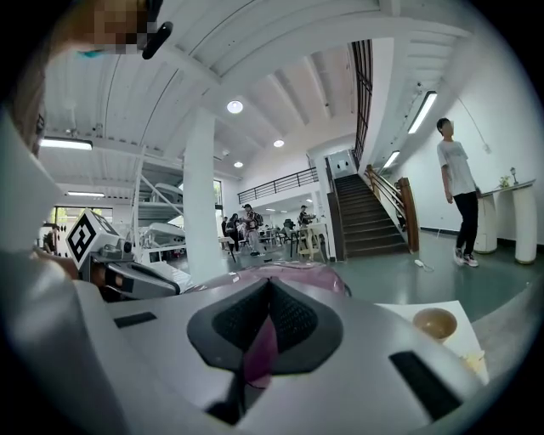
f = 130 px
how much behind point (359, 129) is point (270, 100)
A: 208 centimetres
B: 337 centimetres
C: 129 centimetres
C
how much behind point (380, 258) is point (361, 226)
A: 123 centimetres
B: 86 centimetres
B
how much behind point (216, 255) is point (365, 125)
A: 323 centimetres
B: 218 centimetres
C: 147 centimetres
C
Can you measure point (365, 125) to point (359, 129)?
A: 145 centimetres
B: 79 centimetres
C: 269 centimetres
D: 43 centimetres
B
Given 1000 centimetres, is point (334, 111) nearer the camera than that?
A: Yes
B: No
A
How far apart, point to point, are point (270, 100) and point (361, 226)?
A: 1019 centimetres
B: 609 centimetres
B
